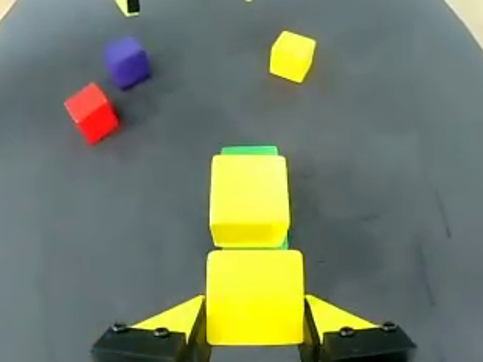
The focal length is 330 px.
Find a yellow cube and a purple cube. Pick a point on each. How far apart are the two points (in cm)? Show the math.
Yellow cube: at (253, 292), depth ≈ 10.0 cm
Purple cube: at (126, 59), depth ≈ 24.3 cm
Gap across the image ≈ 17.7 cm
Depth gap = 24.3 - 10.0 = 14.3 cm
Distance = √(gap across the image² + depth gap²) = √(17.7² + 14.3²) = 22.8 cm
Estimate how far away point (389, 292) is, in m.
0.20
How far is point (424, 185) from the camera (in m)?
0.24
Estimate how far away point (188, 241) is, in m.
0.21
